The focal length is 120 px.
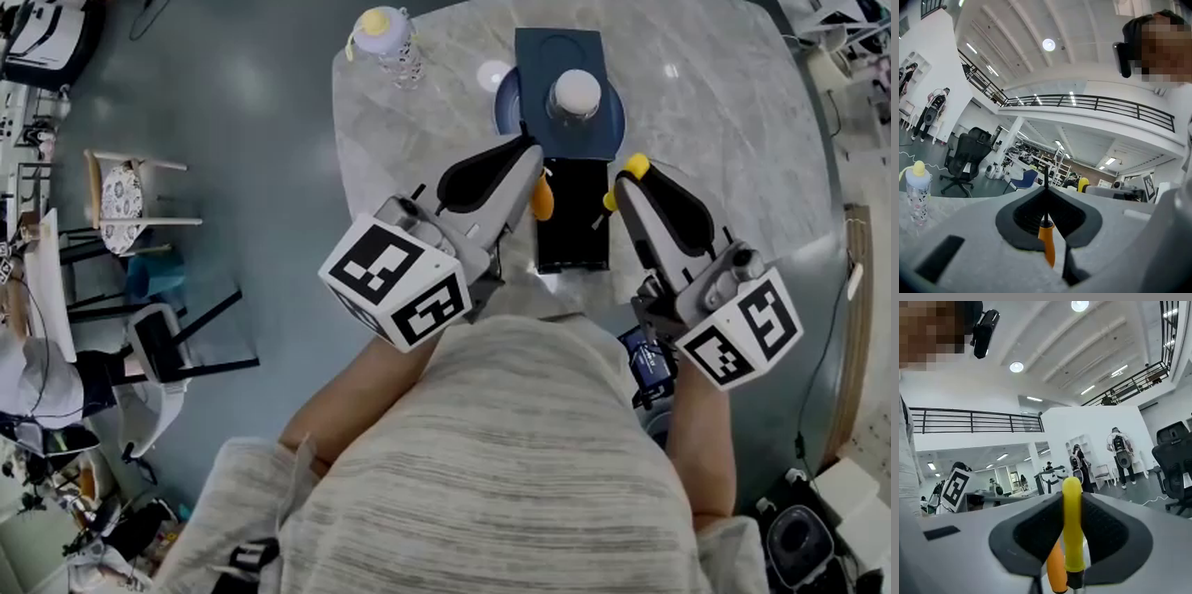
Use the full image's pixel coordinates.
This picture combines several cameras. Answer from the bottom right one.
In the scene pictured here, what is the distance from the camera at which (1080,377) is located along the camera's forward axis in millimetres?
6373

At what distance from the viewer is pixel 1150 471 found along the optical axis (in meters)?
2.628

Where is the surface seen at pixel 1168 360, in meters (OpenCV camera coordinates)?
(4.210, -3.082, 2.256)

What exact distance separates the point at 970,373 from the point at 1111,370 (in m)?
7.511

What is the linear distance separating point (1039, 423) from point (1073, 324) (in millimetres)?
4689

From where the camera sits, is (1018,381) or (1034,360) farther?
(1018,381)

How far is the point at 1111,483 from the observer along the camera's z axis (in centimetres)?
350.9

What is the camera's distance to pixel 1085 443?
13.203ft

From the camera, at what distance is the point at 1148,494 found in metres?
1.791

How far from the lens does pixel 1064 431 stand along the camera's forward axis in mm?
4685

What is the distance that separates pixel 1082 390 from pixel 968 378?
6.811m

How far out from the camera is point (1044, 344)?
14.097 feet

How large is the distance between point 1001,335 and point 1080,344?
353.1 centimetres

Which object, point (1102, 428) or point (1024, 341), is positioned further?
point (1024, 341)

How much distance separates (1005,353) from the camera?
13.846ft

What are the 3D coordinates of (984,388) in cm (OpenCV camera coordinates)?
(-257.2, -229.0, 452.1)

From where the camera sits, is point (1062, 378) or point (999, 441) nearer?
point (999, 441)
